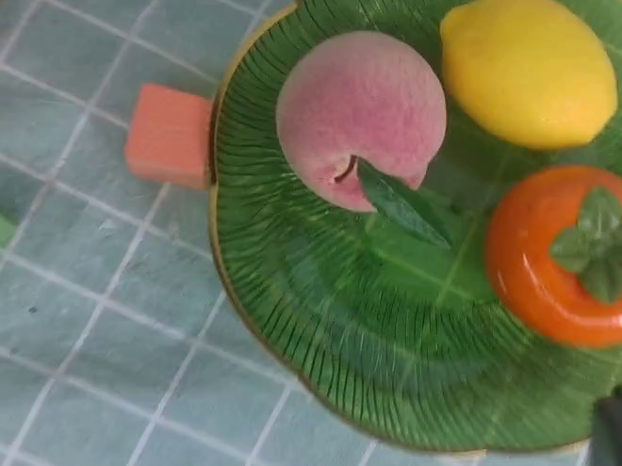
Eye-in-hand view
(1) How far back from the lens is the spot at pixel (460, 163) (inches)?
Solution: 17 in.
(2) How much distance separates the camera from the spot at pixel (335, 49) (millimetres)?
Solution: 366 mm.
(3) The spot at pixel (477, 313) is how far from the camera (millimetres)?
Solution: 422 mm.
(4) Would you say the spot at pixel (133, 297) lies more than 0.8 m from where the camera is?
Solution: No.
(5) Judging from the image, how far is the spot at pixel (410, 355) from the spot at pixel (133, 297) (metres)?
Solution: 0.13 m.
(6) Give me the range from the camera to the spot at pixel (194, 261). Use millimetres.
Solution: 411 mm.
